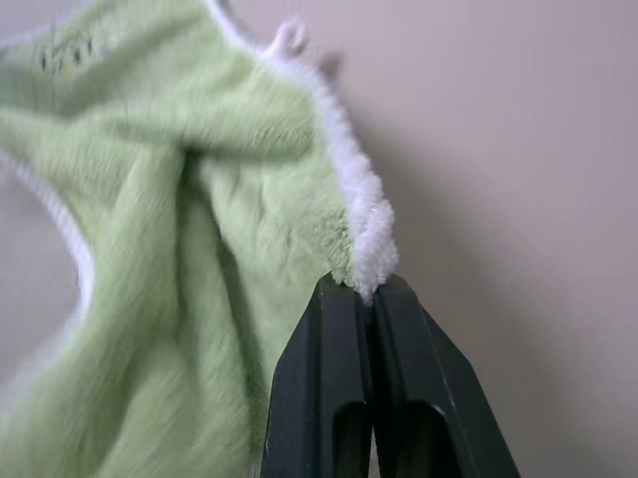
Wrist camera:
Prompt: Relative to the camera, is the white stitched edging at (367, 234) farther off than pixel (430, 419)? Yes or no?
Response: Yes

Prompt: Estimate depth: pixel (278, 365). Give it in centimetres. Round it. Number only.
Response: 7

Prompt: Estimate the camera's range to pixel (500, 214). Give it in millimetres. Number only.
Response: 157

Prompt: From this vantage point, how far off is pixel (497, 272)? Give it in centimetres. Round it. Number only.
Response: 15

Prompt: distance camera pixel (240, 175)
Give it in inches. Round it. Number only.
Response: 6

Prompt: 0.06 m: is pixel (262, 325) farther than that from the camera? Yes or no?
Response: Yes

